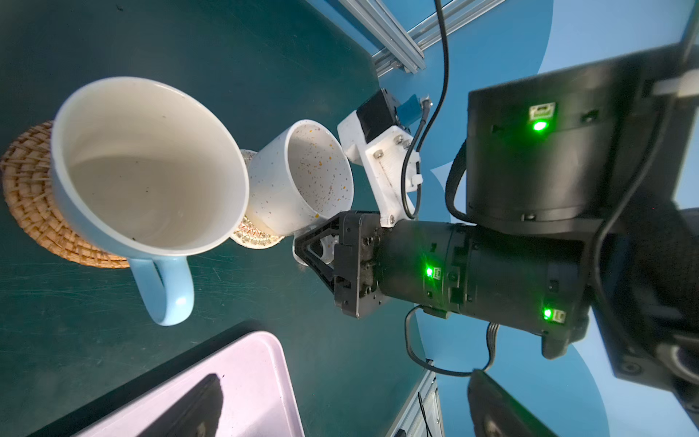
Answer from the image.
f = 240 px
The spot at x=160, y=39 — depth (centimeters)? 22.1 cm
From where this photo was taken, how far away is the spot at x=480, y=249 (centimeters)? 13.4 cm
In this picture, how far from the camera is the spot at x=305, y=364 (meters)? 0.317 m
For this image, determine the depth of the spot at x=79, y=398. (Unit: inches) 6.4 in
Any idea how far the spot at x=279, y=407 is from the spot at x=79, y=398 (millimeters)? 173 mm
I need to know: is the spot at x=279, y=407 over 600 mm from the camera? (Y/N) N
